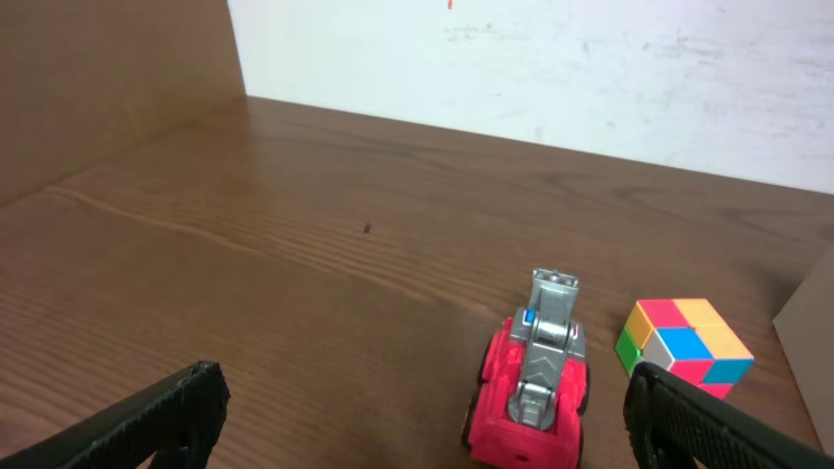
Q: left or right to line up w/ the red toy truck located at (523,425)?
(1) right
(2) left
A: 1
Q: How far in front of the tool tip does the colour cube sit along the tool axis, ignoring sideways offset?
(1) 6.2 cm
(2) 13.1 cm
A: 2
Q: how far ahead of the gripper tips is the coloured block located at (627,347) along its axis
(1) 15.5 cm
(2) 7.9 cm
(3) 30.6 cm
(4) 4.0 cm
A: 1
Q: Work out how far left or right the colour cube is from the claw.
(1) 15.5 cm left
(2) 15.5 cm right
A: 2
Q: Is the coloured block located at (627,347) leftward or rightward of the gripper?
(1) right
(2) left
A: 1
